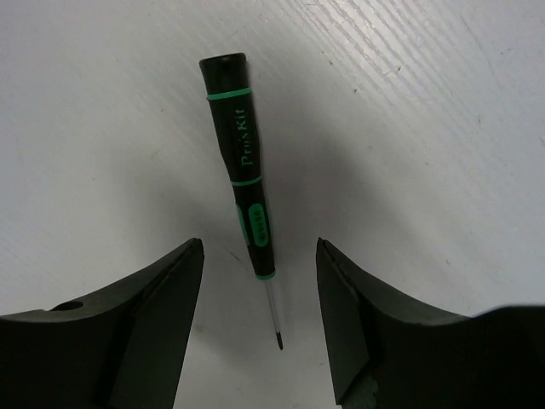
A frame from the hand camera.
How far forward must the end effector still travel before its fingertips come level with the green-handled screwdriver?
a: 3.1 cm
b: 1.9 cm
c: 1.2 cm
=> a
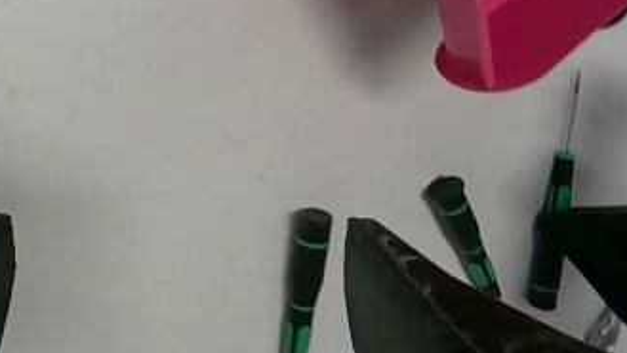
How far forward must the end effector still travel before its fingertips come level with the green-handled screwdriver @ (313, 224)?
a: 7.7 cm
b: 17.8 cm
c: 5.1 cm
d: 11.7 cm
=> d
